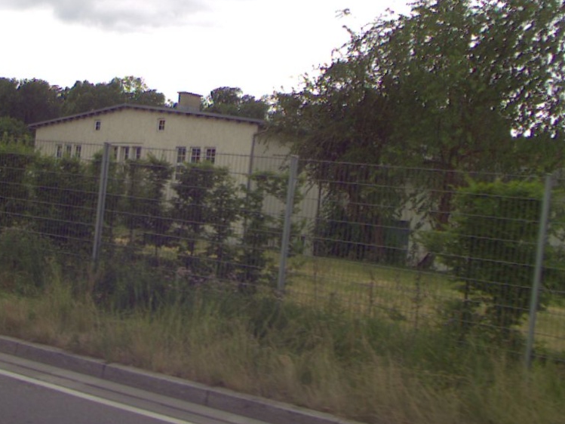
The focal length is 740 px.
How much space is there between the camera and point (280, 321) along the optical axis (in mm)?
7983

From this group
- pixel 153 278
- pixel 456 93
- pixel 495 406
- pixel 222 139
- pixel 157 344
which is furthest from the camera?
pixel 222 139

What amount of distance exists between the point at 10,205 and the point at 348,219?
19556mm

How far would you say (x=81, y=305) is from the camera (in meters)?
7.52

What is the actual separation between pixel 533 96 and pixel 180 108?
19350 mm

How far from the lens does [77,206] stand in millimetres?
10834

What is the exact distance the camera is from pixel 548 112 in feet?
93.3

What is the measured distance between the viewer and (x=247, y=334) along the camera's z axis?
6889 millimetres

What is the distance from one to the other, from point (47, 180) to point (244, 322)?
5.19 meters

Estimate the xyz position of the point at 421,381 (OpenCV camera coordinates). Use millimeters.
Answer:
(1108, 1346, 6466)

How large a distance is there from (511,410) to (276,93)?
25009 millimetres

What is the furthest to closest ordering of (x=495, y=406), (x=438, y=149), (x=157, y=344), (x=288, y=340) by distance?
(x=438, y=149)
(x=288, y=340)
(x=157, y=344)
(x=495, y=406)

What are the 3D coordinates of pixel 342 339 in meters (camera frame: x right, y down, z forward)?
(0.55, 1.18, 7.41)

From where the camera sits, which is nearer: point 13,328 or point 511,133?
point 13,328

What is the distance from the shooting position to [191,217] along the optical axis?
398 inches

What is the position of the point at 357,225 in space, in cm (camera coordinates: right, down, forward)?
(262, 50, 2839)

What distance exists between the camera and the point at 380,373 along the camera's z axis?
6.36 metres

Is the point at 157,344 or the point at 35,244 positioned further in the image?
the point at 35,244

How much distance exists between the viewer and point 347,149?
90.0ft

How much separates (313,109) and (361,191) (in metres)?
3.63

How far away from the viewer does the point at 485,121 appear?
29.0 metres

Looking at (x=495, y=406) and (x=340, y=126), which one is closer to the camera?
(x=495, y=406)

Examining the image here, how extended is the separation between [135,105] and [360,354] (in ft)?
116
